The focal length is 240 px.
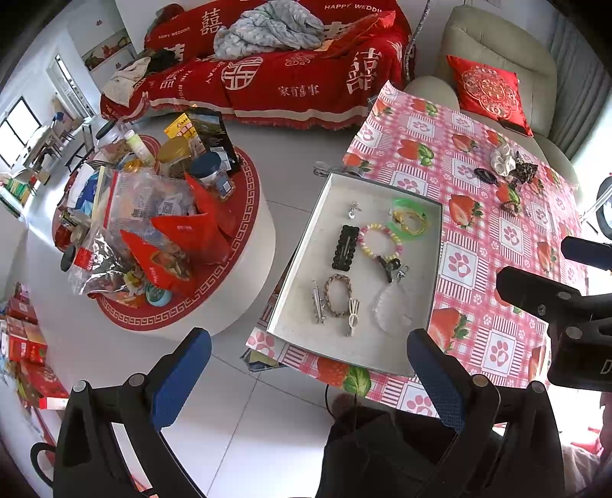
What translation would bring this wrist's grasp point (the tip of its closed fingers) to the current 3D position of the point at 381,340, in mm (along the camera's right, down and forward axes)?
(103, 76, 179)

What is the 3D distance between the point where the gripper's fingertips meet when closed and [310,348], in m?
0.202

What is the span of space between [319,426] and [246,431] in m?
0.298

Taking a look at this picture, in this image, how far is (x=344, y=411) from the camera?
74.5 centimetres

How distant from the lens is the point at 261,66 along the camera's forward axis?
3.042ft

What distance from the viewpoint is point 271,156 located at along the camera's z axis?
1203 millimetres

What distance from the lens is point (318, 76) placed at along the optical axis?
876 millimetres

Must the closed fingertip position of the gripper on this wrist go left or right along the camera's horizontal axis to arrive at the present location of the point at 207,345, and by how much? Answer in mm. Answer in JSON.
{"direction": "left", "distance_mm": 51}

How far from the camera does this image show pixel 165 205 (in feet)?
1.794

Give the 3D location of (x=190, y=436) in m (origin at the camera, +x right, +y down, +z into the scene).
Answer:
(-0.521, 0.770, 0.733)

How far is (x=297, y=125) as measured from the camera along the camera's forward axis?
1.167 m

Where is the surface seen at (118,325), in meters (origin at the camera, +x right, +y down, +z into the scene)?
(-0.607, 0.202, 0.554)

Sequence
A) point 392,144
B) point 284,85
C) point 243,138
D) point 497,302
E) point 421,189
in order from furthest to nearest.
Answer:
point 243,138, point 284,85, point 392,144, point 421,189, point 497,302

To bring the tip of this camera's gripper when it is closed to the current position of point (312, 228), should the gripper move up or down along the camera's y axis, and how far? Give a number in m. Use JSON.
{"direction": "up", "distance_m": 0.089}

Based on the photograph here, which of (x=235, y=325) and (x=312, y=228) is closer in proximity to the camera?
(x=312, y=228)

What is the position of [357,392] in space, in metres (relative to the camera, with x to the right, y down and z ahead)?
(0.067, 0.179, 0.285)

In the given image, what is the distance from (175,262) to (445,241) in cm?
59.5

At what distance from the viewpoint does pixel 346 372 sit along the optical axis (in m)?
0.300

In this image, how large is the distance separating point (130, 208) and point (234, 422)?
0.869 m

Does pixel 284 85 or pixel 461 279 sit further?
pixel 284 85

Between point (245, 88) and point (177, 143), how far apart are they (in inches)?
30.12

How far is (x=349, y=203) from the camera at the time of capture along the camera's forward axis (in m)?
0.400

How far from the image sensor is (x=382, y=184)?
38.0 cm

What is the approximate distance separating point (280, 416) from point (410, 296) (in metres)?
0.744

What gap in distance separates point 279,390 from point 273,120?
4.489 ft

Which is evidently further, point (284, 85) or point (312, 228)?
point (284, 85)

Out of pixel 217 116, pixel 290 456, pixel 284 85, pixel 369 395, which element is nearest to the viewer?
pixel 369 395
